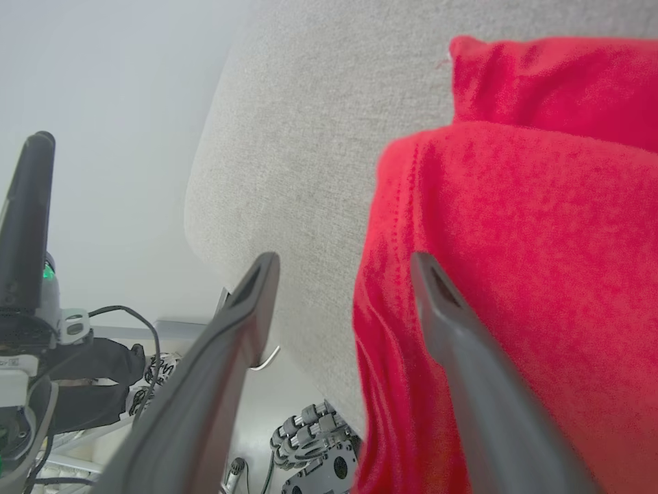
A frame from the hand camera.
[request] What is the distance between the camera and the surface at (229, 178)?
[1] 0.21 meters
[2] 0.58 meters
[3] 0.35 meters
[reply] 3
[request] What is the direct line distance between the surface at (229, 178) and the surface at (181, 391)?
[1] 0.66 meters
[2] 0.31 meters
[3] 0.14 meters
[reply] 2
[request] what is distance of the surface at (223, 131) to the camera
[1] 0.10 meters
[2] 0.39 meters
[3] 0.20 meters
[4] 0.05 meters
[reply] 2
[request] what is distance of the surface at (441, 338) to the camera
[1] 0.08 meters
[2] 0.04 meters
[3] 0.17 meters
[reply] 1
